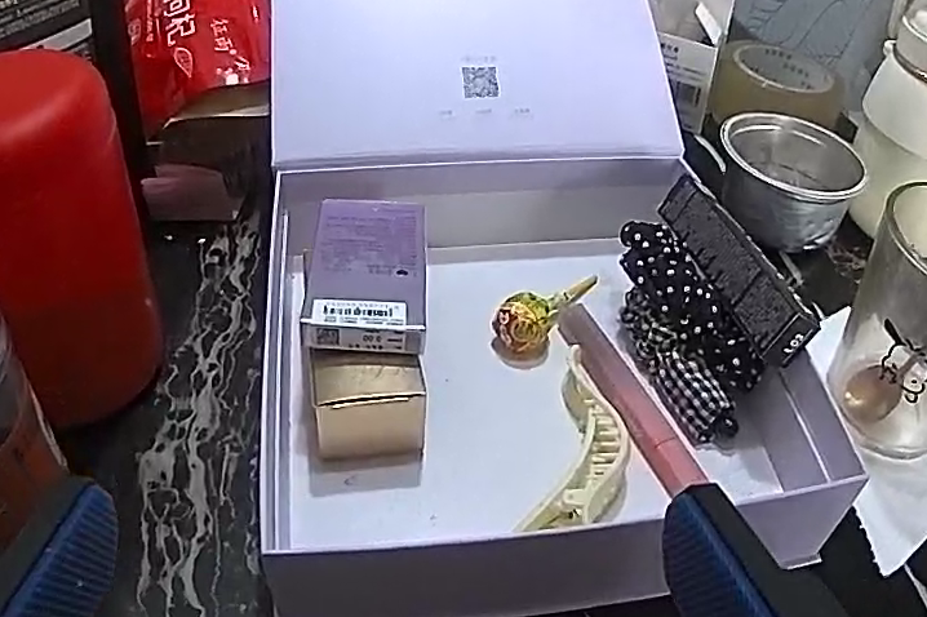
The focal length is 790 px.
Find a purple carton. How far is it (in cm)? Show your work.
Location: (367, 266)
Edge pixels: (307, 271), (425, 279)
Span in the image = sqrt((425 - 307)**2 + (279 - 271)**2) = 118 px
Actual span ~ 5.0 cm
Distance = focal length * actual span / span in the image = 790 * 5.0 / 118 = 33.5 cm
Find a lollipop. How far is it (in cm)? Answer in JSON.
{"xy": [524, 319], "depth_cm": 36.0}
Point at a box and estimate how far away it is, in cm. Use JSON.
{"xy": [496, 92], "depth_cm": 41.3}
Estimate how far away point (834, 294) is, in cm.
40.6
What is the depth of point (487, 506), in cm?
30.8
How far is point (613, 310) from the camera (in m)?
0.39
